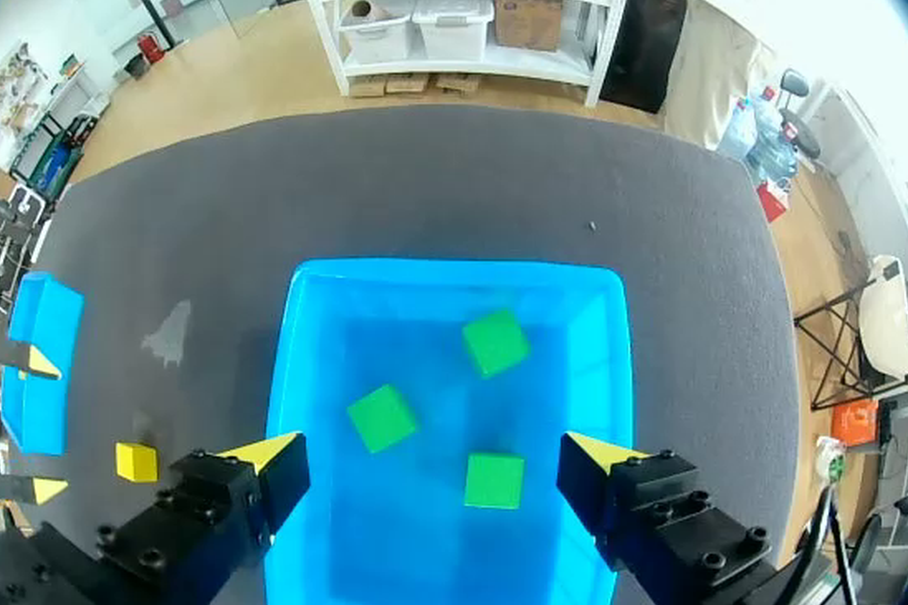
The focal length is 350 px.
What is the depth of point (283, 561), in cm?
14.0
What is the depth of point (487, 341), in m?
0.19
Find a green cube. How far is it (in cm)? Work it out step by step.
Pixel: (381, 417)
Endpoints: (368, 395), (396, 442)
Apparent size = sqrt((396 - 368)^2 + (442 - 395)^2) = 55 px
True size: about 3.1 cm
Depth = focal length * true size / apparent size = 350 * 3.1 / 55 = 19.7 cm
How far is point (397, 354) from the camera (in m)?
0.22
